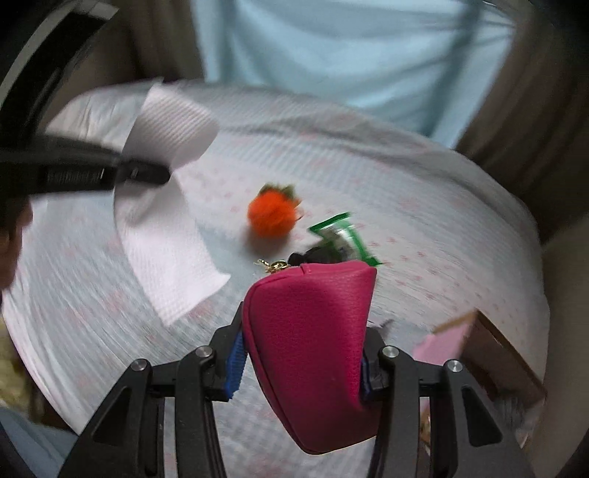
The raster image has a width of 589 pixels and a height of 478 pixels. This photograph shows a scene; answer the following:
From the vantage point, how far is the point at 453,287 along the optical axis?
32.1cm

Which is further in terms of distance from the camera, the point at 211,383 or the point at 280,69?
the point at 280,69

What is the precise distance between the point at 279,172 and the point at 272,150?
74mm

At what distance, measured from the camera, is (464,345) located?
0.611ft

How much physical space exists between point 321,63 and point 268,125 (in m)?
0.46

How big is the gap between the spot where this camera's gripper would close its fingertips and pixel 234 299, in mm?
191

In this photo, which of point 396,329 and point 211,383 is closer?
point 211,383

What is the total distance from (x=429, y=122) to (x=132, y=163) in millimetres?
918

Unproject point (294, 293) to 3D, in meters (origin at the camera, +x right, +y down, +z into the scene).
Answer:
(0.000, 0.017, 0.087)

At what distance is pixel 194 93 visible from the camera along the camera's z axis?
608 mm

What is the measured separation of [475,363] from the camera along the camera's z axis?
0.24m

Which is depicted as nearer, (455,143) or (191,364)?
(191,364)

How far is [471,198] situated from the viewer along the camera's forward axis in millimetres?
421

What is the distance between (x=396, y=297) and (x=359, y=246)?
0.10 m

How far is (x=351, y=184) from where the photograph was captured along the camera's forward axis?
0.42 m

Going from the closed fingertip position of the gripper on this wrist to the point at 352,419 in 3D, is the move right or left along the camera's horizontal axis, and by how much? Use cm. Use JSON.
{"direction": "right", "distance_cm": 2.2}

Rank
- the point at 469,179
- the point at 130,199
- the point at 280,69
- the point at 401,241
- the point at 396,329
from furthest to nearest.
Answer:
the point at 280,69 > the point at 469,179 > the point at 401,241 > the point at 396,329 > the point at 130,199

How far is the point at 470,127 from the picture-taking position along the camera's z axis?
476 millimetres

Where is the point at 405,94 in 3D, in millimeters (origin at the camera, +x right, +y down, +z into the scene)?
(401, -567, 605)

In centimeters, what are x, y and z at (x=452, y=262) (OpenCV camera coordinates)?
(29.1, 2.2, 34.4)

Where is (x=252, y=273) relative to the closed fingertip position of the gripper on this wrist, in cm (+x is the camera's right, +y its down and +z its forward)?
(-6.1, -0.4, 19.0)

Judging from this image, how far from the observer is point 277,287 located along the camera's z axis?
0.288ft

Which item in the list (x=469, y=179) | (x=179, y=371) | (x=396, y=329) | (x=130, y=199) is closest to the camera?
(x=179, y=371)

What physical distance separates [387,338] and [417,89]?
2.669 ft

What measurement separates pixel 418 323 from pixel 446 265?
0.427ft

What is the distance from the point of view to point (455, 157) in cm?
43.7

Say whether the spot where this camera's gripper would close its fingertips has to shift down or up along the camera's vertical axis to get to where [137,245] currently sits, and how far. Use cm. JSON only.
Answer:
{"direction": "up", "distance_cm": 4.1}
